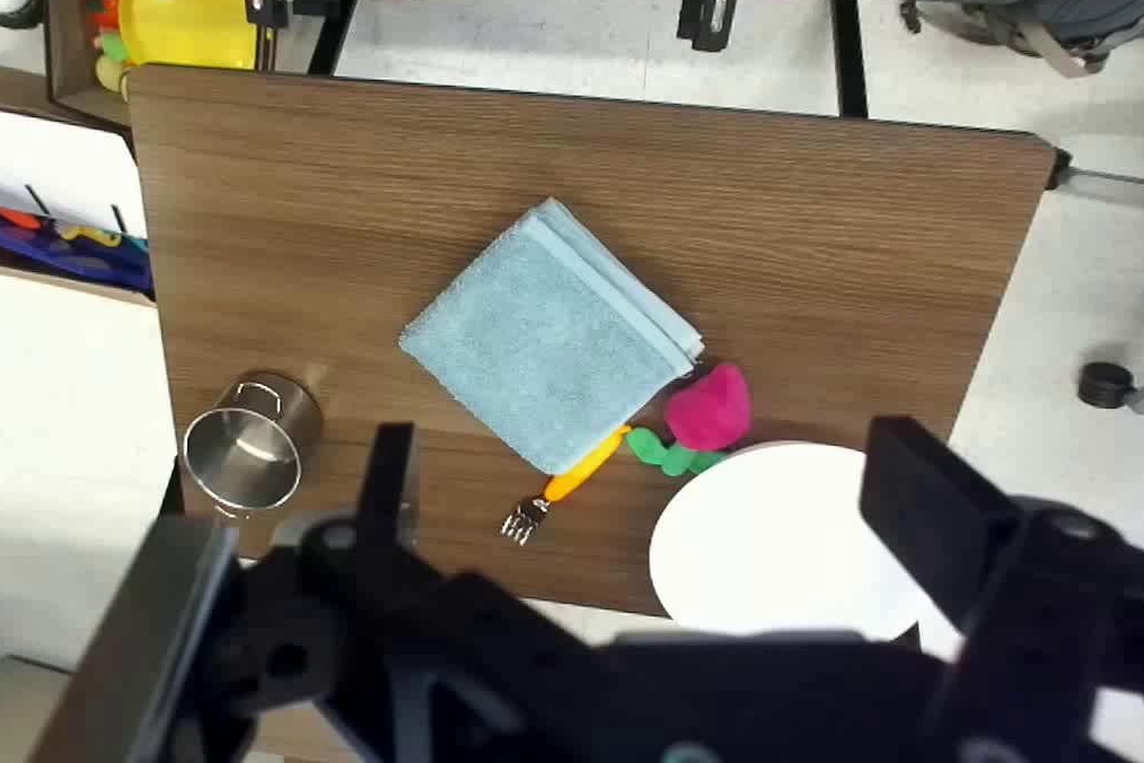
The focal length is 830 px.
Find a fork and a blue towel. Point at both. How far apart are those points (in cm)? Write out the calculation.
Fork: at (524, 522), depth ≈ 72.3 cm
Blue towel: at (548, 341), depth ≈ 61.6 cm
Offset across the image ≈ 15.6 cm
Depth offset = 72.3 − 61.6 = 10.7 cm
Distance = √(offset across the image² + depth offset²) = √(15.6² + 10.7²) = 18.9 cm
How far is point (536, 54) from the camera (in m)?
1.264
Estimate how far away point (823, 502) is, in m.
0.633
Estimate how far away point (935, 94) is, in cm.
122.0
